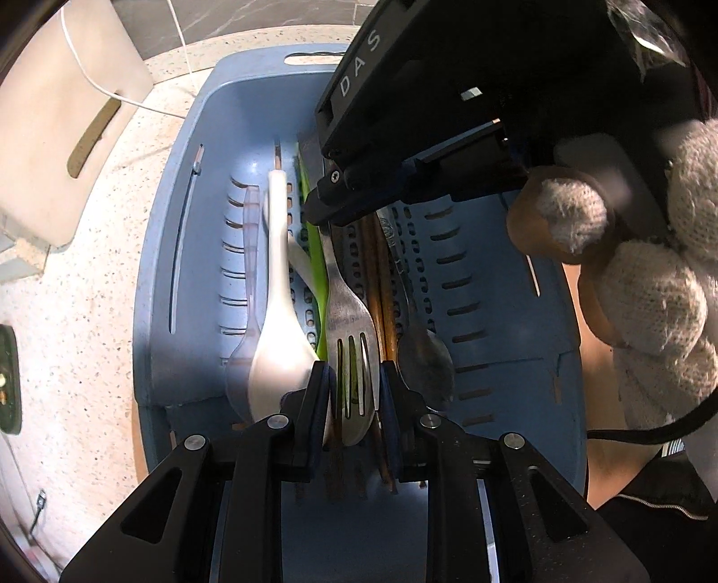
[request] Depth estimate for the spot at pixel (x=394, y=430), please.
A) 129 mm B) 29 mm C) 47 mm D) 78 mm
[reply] D
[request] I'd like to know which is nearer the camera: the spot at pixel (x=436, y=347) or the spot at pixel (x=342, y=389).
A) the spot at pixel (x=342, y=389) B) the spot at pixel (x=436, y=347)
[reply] A
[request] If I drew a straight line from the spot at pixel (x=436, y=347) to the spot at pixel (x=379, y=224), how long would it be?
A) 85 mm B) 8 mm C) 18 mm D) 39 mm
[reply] A
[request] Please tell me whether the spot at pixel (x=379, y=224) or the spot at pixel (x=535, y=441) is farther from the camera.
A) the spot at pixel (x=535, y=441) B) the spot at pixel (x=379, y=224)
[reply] B
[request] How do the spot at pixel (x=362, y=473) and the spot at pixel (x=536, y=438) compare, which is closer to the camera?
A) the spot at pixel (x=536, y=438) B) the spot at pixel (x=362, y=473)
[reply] A
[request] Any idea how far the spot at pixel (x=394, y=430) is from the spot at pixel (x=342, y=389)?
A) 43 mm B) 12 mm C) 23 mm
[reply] A
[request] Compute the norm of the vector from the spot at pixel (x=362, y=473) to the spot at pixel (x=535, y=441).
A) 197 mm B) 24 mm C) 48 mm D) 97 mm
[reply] D
